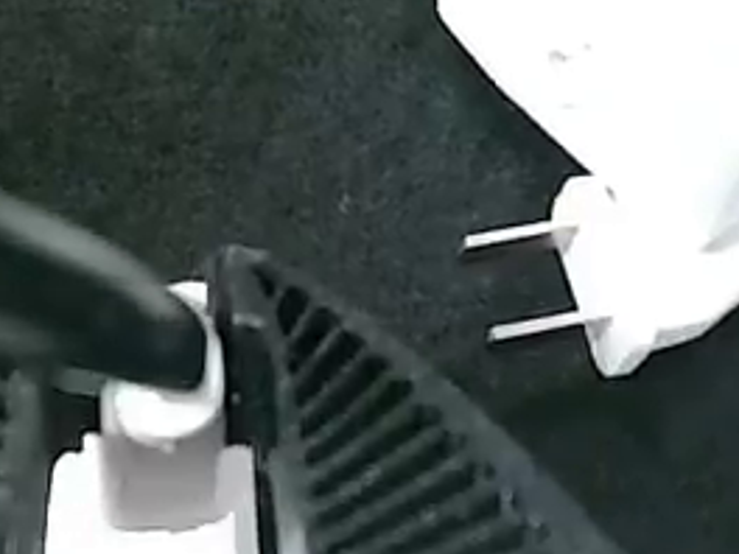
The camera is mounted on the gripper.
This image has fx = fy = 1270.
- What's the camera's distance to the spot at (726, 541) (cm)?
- Approximately 16.1 cm.
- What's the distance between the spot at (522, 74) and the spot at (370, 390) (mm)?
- Approximately 69 mm.
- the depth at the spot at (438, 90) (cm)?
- Approximately 17.9 cm.
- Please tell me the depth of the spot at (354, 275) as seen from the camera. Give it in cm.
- Approximately 17.3 cm.
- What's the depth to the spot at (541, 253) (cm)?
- Approximately 17.2 cm.
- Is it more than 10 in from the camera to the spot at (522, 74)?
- Nope.
